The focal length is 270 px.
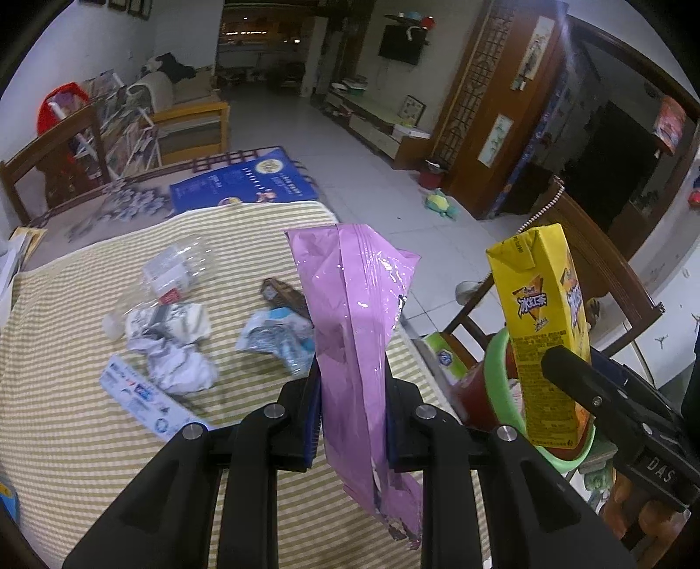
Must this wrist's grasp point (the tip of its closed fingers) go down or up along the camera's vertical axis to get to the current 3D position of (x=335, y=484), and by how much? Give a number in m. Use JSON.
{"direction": "down", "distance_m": 0.148}

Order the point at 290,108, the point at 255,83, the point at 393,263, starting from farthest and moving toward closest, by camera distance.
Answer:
the point at 255,83 > the point at 290,108 > the point at 393,263

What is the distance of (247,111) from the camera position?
277.7 cm

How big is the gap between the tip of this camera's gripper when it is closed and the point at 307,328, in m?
0.148

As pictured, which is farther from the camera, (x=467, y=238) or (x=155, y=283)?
(x=467, y=238)

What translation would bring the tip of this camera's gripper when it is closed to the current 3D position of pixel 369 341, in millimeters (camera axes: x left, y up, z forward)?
(-7, 19, -39)

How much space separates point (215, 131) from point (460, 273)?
6.536 ft

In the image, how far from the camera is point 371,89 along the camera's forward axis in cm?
271.1

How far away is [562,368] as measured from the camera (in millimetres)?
96

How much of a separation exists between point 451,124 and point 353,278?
257.1cm

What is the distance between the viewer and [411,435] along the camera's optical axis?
0.232ft

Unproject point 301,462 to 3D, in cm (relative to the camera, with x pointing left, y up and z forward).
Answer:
(1.3, -4.7, 6.4)

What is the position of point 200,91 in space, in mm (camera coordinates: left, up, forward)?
(1647, 2244, 1973)

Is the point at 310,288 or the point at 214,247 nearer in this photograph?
the point at 310,288

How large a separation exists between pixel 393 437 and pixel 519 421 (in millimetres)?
251

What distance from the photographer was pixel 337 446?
0.090m

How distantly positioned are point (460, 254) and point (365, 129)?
1.799 m

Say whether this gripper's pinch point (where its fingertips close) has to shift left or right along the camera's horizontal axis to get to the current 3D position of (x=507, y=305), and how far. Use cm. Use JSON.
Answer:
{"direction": "right", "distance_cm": 8.2}

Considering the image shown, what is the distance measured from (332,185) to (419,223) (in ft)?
2.322

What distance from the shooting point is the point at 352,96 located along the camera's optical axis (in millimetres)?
2749

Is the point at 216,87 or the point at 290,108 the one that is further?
the point at 290,108

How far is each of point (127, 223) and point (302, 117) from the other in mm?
3353

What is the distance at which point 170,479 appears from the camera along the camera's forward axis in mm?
47

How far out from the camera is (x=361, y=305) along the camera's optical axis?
97 millimetres

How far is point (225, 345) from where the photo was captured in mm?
274

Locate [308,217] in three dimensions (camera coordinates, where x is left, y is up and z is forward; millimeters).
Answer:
(69, 127, 426)

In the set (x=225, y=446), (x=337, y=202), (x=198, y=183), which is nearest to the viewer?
(x=225, y=446)
